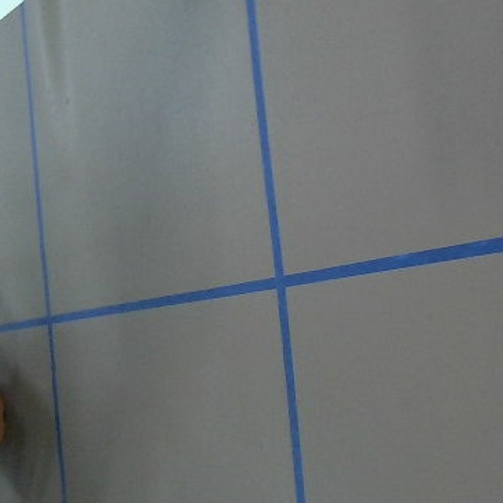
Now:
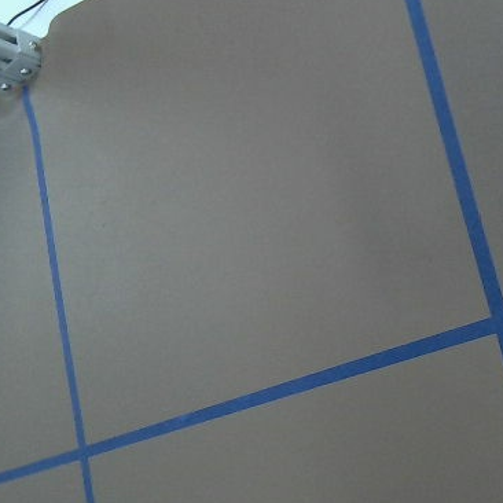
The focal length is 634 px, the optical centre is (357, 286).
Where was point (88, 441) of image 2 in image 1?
[286, 271]
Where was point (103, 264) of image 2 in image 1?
[316, 84]
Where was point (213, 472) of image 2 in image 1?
[432, 316]
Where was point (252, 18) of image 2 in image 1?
out of view
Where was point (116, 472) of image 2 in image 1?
[317, 304]
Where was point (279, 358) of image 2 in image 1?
out of view
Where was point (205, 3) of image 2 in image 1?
out of view
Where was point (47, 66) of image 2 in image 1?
out of view
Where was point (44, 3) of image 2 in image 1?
out of view
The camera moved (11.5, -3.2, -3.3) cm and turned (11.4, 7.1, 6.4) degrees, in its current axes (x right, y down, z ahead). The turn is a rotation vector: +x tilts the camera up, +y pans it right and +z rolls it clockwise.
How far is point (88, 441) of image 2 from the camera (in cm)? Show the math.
Match in image 1: (286, 271)
Lens distortion: small
With the camera's turn undone = (286, 271) rotated by (-11.4, -7.1, -6.4) degrees = (209, 412)
Disparity in x = 209 - 88 = 121 px
Pixels from centre = 209 - 357 = -148 px
Depth = (focal length · move right - pixels from centre · move ahead) / disparity = (634 · 11.5 - (-148) · (-3.3)) / 121 = (7291 - 488.4) / 121 = 6802.6 / 121 = 56.2 cm
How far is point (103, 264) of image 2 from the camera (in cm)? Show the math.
Match in image 1: (316, 84)
Lens distortion: small
With the camera's turn undone = (316, 84) rotated by (-11.4, -7.1, -6.4) degrees = (224, 224)
Disparity in x = 224 - 103 = 121 px
Pixels from centre = 224 - 357 = -133 px
Depth = (focal length · move right - pixels from centre · move ahead) / disparity = (634 · 11.5 - (-133) · (-3.3)) / 121 = (7291 - 438.9) / 121 = 6852.1 / 121 = 56.6 cm
